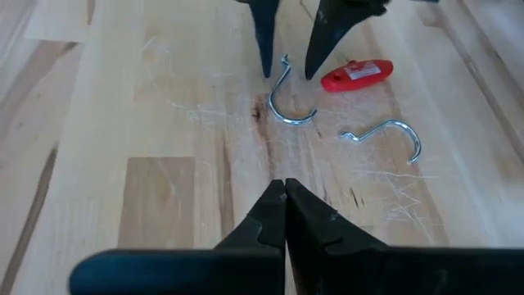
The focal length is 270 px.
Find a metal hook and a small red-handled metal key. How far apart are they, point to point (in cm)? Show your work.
Metal hook: pixel (390, 122), depth ~ 23.7 cm
Small red-handled metal key: pixel (361, 74), depth ~ 23.6 cm
Difference in the image plane ~ 5.0 cm
Depth difference = 23.7 - 23.6 = 0.1 cm
Total distance = sqrt(difference in the image plane**2 + depth difference**2) = sqrt(5.0**2 + 0.1**2) = 5.0 cm
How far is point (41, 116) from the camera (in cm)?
18.3
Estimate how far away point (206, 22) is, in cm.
25.2
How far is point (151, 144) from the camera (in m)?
0.189
